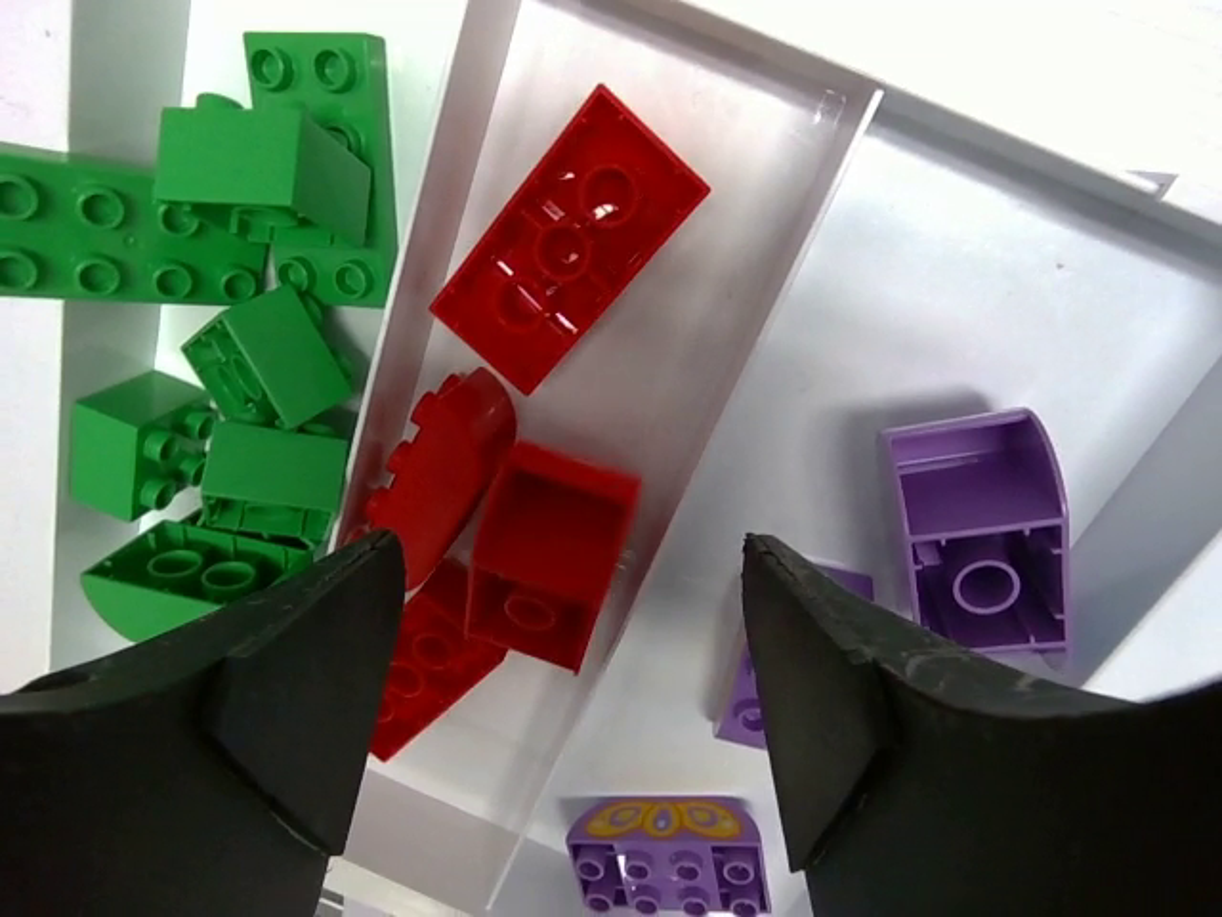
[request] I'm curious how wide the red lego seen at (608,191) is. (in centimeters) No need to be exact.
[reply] 3 cm, roughly.
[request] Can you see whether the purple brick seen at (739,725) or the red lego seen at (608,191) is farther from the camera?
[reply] The purple brick, by depth.
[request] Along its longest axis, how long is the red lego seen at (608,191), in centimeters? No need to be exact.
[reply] It's about 6 cm long.
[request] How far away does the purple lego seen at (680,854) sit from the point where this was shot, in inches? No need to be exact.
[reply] I'd estimate 9 in.
